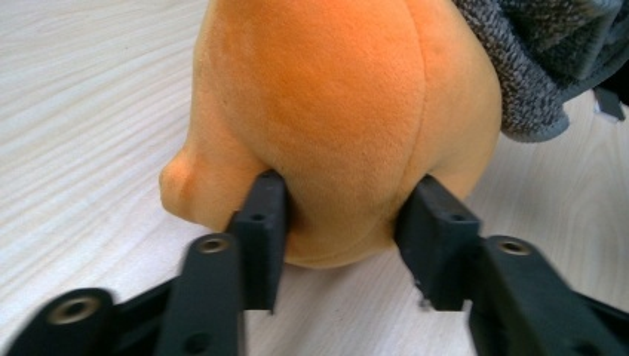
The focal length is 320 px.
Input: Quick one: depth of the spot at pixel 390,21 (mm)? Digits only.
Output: 75
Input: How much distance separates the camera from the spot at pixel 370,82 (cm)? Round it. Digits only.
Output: 7
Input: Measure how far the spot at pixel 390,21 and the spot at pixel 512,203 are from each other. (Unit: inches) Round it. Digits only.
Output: 7
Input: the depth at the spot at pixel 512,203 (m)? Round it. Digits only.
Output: 0.20
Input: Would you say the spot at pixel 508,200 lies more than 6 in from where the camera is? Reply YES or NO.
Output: YES
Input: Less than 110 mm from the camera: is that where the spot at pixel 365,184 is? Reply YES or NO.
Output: YES
